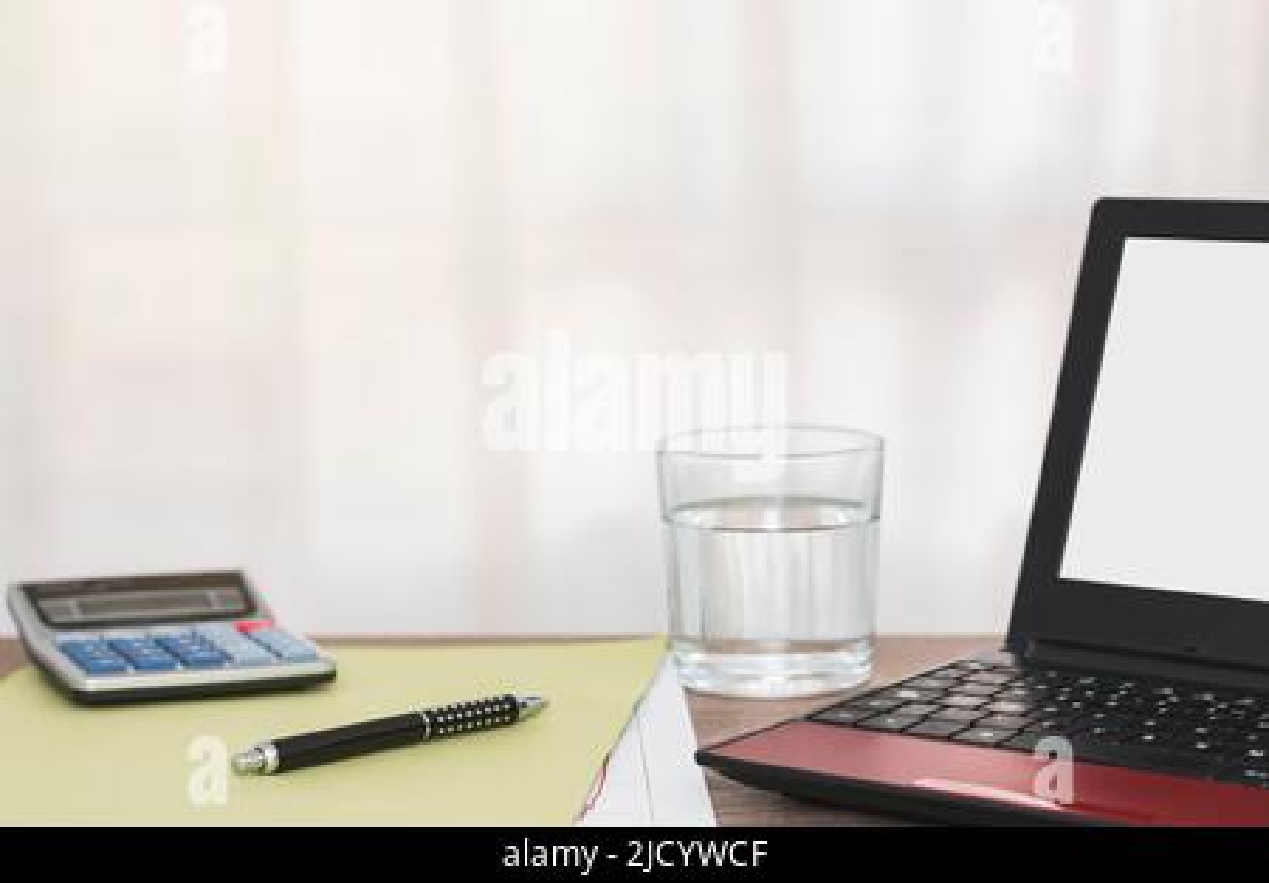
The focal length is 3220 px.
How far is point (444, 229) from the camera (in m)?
1.659
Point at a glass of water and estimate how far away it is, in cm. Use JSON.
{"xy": [771, 557], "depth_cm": 120.4}
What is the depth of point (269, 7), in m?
1.639
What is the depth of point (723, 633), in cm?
119.5
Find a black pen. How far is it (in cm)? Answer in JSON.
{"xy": [384, 734], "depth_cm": 107.8}
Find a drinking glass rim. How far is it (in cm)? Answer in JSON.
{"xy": [844, 447], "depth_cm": 125.4}
